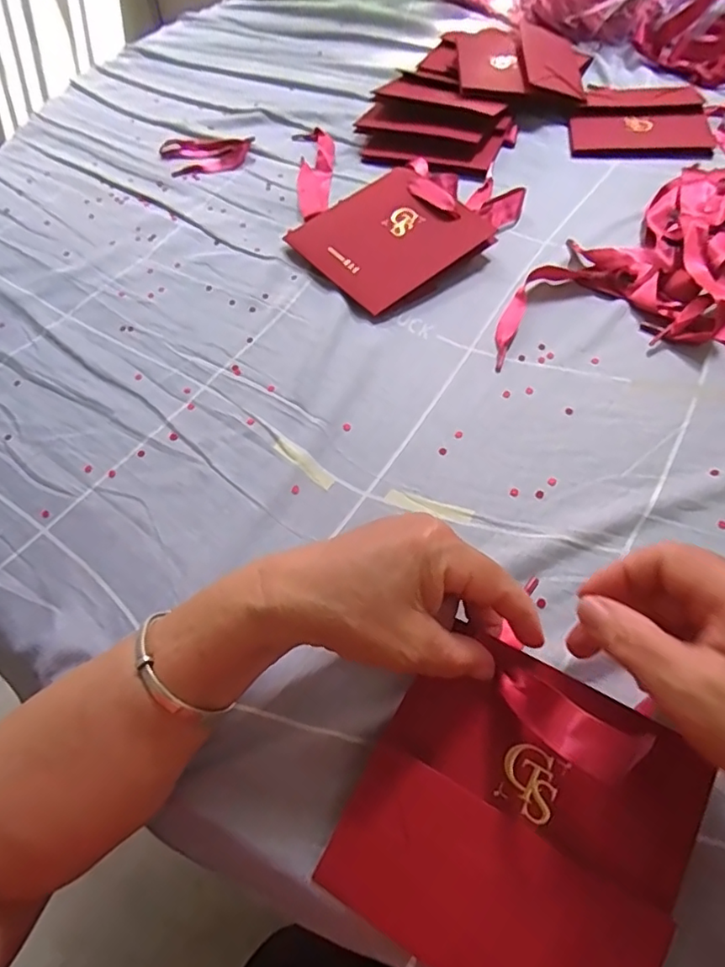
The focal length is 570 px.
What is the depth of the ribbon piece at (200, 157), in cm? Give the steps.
Edges: (159, 150), (250, 150)
Physical size: about 10.2 cm
Size in pixels = 250 - 159 = 91 px
Distance = focal length * physical size / size in pixels = 570 * 10.2 / 91 = 63.9 cm
